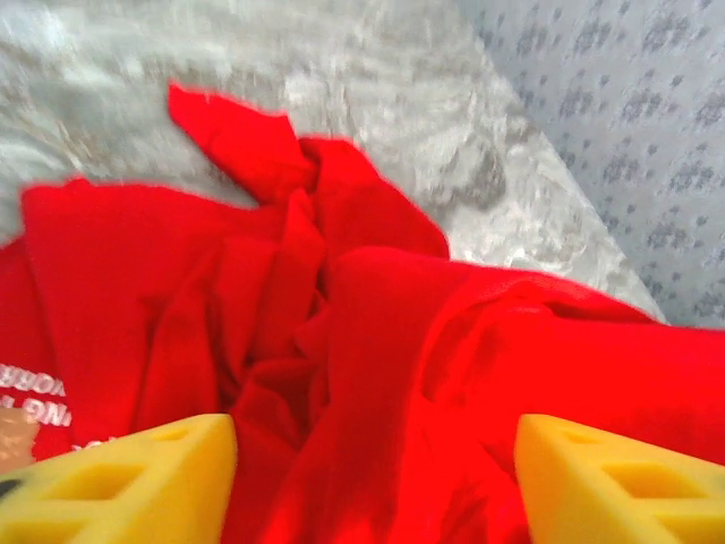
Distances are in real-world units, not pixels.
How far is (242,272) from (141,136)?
158 millimetres

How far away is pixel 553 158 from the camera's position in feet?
2.00

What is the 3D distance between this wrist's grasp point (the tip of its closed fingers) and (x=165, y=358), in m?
0.17

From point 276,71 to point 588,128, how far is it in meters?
0.47

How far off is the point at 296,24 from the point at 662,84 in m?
0.47

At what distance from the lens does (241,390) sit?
0.24m

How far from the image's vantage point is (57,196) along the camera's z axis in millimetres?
253

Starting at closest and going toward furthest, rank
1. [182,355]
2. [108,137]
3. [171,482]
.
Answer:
[171,482]
[182,355]
[108,137]

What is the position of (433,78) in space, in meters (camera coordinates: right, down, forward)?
(0.079, -0.235, 0.536)

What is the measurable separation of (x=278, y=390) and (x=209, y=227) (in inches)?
4.25

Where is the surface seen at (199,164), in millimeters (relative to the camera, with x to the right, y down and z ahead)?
(-126, -81, 332)

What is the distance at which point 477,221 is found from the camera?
0.47 meters

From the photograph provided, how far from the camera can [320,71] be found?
0.44 metres

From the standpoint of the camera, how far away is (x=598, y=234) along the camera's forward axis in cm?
59.4

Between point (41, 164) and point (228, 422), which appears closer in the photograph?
point (228, 422)

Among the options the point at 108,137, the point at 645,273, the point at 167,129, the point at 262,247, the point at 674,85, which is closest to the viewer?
the point at 262,247

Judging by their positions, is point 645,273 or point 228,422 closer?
point 228,422

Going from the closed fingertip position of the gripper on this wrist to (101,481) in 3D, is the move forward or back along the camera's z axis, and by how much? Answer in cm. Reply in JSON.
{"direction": "back", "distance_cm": 2.1}

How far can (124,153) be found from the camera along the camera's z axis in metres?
0.30

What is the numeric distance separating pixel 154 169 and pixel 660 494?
331mm

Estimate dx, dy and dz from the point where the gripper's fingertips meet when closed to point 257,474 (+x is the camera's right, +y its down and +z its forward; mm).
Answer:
(-57, 66, 129)

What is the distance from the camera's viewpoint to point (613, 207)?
660mm

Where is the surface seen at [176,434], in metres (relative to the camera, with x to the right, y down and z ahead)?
(-0.035, 0.030, 0.081)

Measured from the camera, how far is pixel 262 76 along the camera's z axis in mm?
397

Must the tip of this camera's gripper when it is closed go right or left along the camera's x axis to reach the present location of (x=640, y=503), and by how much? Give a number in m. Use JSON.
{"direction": "right", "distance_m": 0.035}

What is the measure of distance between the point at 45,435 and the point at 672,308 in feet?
2.46
